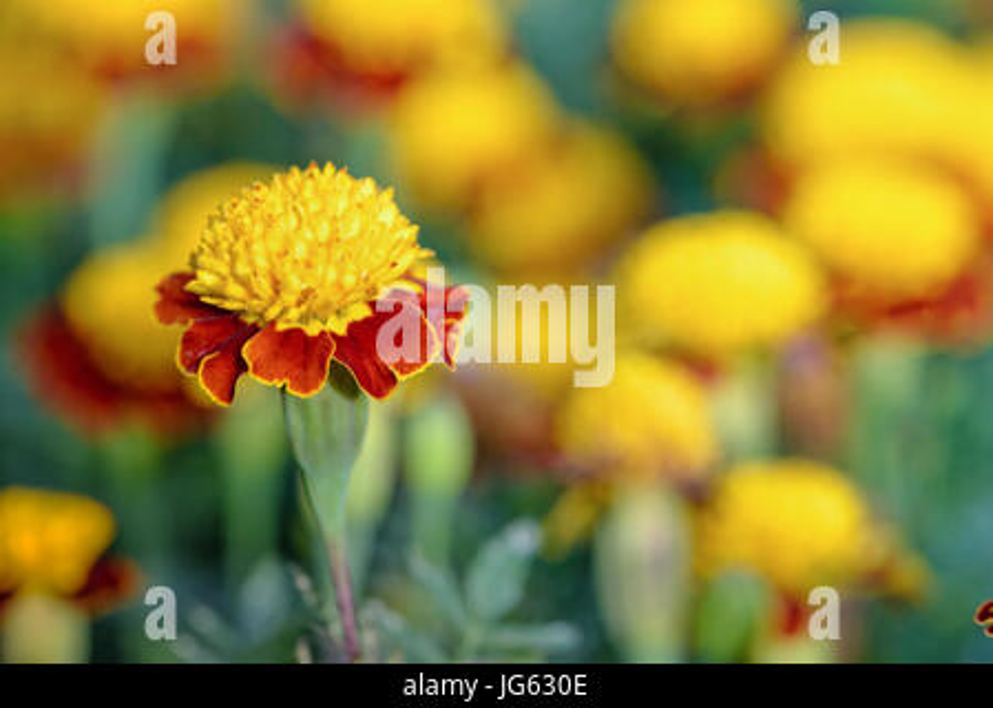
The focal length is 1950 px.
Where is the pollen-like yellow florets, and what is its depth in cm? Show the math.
Pixel: (304, 251)
Opposite edges: (193, 268), (416, 233)
Size in pixels = √((416 − 193)² + (268 − 233)²) = 226 px
Physical size ≈ 2.9 cm
Depth = focal length × physical size / size in pixels = 1950 × 2.9 / 226 = 25.0 cm
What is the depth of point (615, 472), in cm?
31.8
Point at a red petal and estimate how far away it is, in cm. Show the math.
Pixel: (290, 359)
Opposite edges: (244, 350), (328, 366)
Size in pixels = √((328 − 244)² + (366 − 350)²) = 86 px
Physical size ≈ 1.0 cm
Depth = focal length × physical size / size in pixels = 1950 × 1.0 / 86 = 22.7 cm
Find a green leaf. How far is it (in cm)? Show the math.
Pixel: (503, 571)
Opposite edges: (478, 616), (527, 521)
Size in pixels = √((527 − 478)² + (616 − 521)²) = 107 px
Physical size ≈ 1.5 cm
Depth = focal length × physical size / size in pixels = 1950 × 1.5 / 107 = 27.3 cm
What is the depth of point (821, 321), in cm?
35.5
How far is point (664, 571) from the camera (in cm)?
30.7
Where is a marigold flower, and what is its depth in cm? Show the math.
Pixel: (308, 288)
Opposite edges: (160, 293), (463, 290)
Size in pixels = √((463 − 160)² + (293 − 290)²) = 303 px
Physical size ≈ 3.8 cm
Depth = focal length × physical size / size in pixels = 1950 × 3.8 / 303 = 24.5 cm
